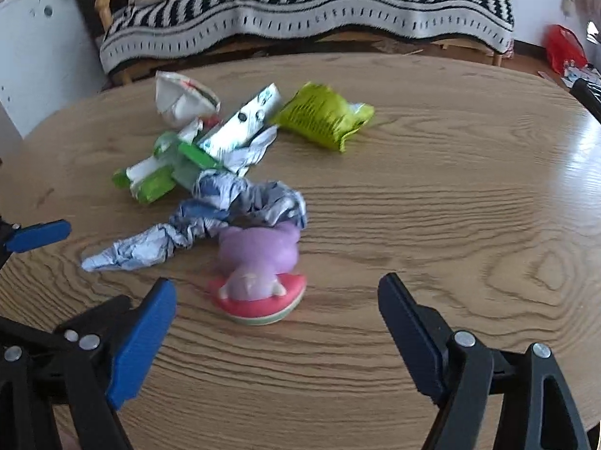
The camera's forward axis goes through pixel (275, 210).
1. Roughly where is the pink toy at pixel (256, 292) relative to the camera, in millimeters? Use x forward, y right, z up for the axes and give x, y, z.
(167, -12, -52)
